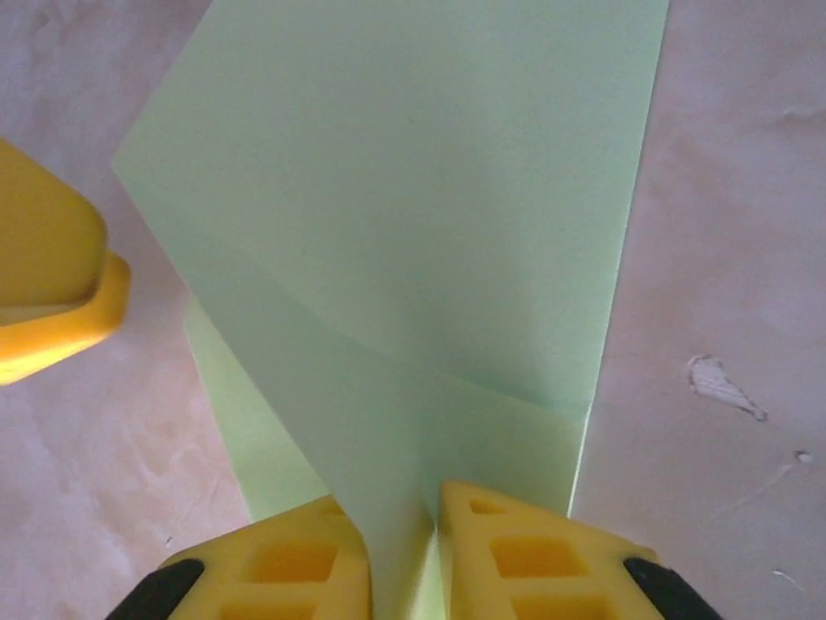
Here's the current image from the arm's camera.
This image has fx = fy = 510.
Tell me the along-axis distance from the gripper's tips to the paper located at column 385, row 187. 0.046 m
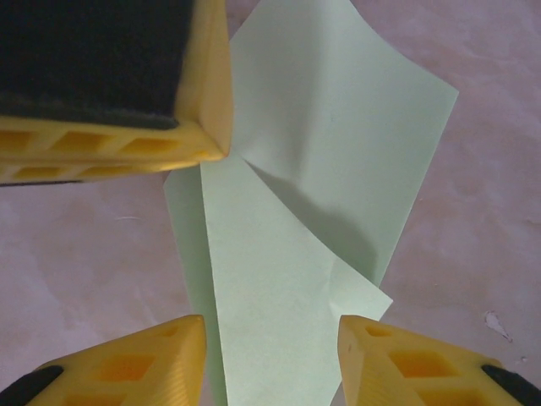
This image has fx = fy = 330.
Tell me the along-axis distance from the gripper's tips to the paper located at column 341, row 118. 0.084 m
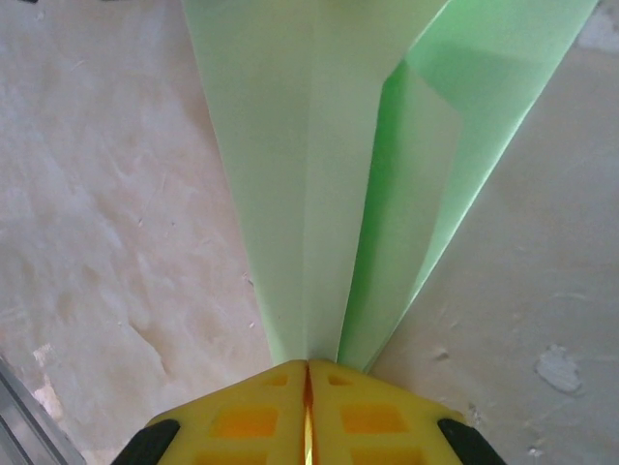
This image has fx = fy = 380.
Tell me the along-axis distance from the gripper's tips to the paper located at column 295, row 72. 0.026 m
